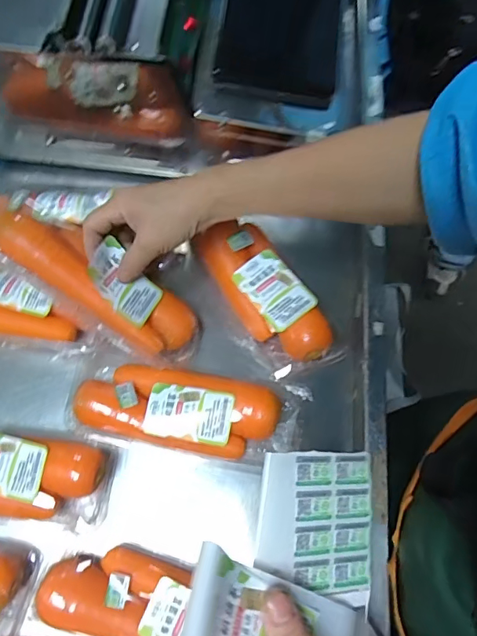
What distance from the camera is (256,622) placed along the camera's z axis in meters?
0.24

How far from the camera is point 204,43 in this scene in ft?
1.75

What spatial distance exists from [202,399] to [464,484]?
0.22 meters

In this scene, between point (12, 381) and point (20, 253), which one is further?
point (12, 381)

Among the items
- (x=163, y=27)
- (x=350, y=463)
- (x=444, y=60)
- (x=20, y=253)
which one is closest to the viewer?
(x=350, y=463)

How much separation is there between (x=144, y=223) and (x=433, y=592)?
1.193 feet

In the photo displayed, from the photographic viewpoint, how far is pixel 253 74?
0.84m

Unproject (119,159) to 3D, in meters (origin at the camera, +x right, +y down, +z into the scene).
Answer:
(-0.138, -0.180, 0.548)

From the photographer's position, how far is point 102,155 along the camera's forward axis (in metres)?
0.54

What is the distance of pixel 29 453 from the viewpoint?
1.344 feet

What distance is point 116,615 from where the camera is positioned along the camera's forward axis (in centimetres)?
38.0

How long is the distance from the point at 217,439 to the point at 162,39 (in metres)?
0.37

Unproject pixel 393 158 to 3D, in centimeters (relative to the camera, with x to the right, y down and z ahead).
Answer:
(10.3, -10.7, 34.4)

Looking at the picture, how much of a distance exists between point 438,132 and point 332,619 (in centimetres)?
28.8

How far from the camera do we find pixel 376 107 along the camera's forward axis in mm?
594

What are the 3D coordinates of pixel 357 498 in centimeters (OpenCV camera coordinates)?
(7.2, 11.2, 29.5)

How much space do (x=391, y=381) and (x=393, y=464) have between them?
0.72m

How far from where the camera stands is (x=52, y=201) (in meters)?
0.48

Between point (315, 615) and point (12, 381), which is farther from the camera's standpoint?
point (12, 381)

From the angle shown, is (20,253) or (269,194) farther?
(20,253)

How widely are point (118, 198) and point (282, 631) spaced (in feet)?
1.09

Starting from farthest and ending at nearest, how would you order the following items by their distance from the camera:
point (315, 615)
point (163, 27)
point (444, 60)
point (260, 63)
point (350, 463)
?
point (260, 63)
point (444, 60)
point (163, 27)
point (350, 463)
point (315, 615)

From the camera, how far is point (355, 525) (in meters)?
0.29
